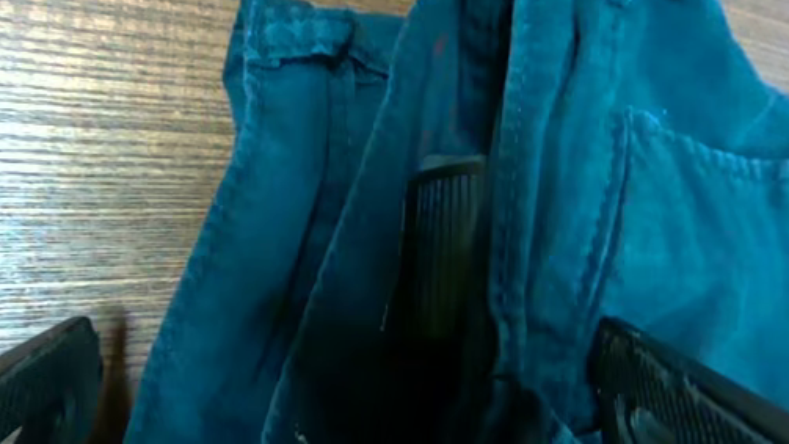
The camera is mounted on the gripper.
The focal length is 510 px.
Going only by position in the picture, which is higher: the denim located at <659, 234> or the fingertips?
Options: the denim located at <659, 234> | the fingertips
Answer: the denim located at <659, 234>
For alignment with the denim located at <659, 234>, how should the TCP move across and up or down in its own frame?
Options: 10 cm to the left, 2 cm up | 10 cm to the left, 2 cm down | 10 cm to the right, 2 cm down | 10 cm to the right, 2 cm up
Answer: 10 cm to the right, 2 cm down
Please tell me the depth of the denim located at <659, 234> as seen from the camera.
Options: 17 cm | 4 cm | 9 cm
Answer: 17 cm
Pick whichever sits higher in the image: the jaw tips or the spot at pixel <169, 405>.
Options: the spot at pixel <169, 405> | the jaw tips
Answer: the jaw tips
